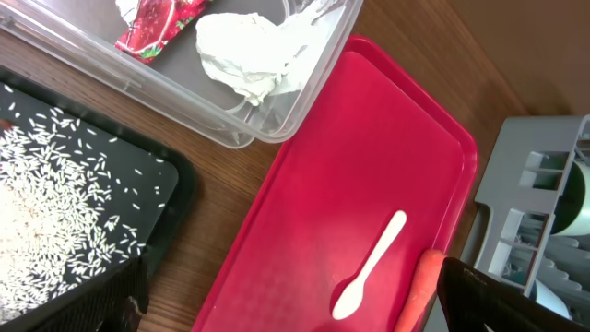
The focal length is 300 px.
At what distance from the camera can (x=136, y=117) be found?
255mm

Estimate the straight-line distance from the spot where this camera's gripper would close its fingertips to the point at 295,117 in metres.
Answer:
0.13

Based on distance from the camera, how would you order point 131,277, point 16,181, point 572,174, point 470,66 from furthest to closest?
1. point 470,66
2. point 572,174
3. point 16,181
4. point 131,277

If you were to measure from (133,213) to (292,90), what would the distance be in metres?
0.17

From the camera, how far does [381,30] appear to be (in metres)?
0.37

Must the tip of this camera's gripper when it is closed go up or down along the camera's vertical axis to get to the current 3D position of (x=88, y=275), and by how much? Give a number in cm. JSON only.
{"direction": "down", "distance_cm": 5.5}

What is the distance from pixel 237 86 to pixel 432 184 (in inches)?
12.18

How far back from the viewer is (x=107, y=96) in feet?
0.80

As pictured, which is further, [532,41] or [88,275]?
[532,41]

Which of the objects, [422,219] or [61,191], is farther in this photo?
[422,219]

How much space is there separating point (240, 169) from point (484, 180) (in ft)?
1.31

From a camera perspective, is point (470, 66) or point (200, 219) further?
point (470, 66)

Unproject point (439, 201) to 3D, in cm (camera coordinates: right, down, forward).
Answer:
(20.9, 5.0, 43.1)

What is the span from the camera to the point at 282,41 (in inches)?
9.79

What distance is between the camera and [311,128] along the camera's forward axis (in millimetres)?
330

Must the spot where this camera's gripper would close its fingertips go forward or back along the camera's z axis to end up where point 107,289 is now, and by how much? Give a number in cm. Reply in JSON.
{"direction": "back", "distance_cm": 2.0}

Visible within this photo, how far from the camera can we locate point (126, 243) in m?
0.25

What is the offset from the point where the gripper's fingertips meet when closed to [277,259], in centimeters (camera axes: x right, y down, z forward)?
(-1.9, 6.5, 22.5)

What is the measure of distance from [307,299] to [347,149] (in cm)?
17.8

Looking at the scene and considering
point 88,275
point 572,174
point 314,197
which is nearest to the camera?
point 88,275

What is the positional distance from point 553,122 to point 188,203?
20.30 inches

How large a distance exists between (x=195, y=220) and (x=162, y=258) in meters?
0.04

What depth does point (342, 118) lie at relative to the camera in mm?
348

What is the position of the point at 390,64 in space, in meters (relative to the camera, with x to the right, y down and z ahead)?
(0.115, -0.125, 0.360)

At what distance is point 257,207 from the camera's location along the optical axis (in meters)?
0.31

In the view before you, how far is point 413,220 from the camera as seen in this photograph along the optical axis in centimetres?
41.0

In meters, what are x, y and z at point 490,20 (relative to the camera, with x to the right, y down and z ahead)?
(0.279, -0.209, 0.421)
